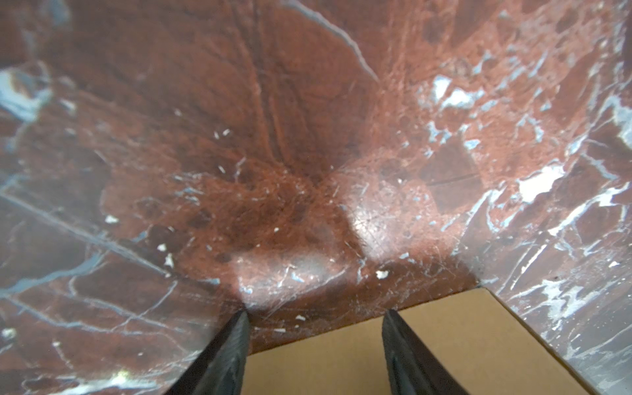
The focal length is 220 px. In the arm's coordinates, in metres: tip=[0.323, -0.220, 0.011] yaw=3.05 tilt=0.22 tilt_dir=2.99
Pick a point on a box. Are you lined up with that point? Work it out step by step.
Box: pixel (343, 366)
Going straight down, the gripper lands at: (309, 307)
Error right in the image ≈ 0.013 m
Error up in the image ≈ -0.020 m
Image right, in the arm's axes = (cos(yaw), sin(yaw)) = (cos(3.05), sin(3.05)) = (-0.996, 0.091)
Image up, in the arm's axes = (-sin(yaw), cos(yaw)) = (-0.091, -0.996)
Move = error right × image right + error up × image up = 0.013 × (-0.996, 0.091) + (-0.020) × (-0.091, -0.996) = (-0.011, 0.021) m
Target = tip + move = (0.323, -0.220) + (-0.011, 0.021) = (0.312, -0.199) m
Length of the move = √((-0.011)² + 0.021²) = 0.024 m
Lined up (within 0.02 m)? 0.024 ≥ 0.02, so no
